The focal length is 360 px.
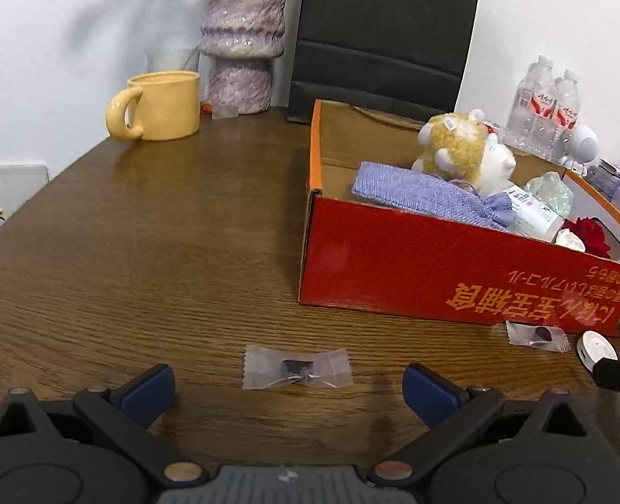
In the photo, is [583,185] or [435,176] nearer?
[435,176]

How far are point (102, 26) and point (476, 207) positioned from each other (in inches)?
28.37

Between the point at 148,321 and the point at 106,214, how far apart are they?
133mm

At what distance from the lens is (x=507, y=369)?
7.30 inches

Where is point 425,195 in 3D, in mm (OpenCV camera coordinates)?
(81, -40, 241)

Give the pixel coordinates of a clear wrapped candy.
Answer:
[296,369]

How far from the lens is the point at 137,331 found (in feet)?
0.569

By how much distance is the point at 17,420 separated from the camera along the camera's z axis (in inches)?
2.50

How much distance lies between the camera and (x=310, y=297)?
0.203 metres

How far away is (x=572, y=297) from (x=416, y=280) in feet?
0.395

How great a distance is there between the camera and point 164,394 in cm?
12.1

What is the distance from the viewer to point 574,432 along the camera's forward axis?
6.5cm

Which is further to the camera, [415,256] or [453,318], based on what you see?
[453,318]

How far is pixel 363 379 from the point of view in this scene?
171 millimetres

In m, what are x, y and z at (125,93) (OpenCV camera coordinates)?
(-0.209, -0.188, 0.347)

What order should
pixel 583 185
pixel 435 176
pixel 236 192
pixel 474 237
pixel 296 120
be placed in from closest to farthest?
pixel 474 237, pixel 435 176, pixel 236 192, pixel 583 185, pixel 296 120

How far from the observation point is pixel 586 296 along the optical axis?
0.635ft

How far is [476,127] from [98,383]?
33.1 cm
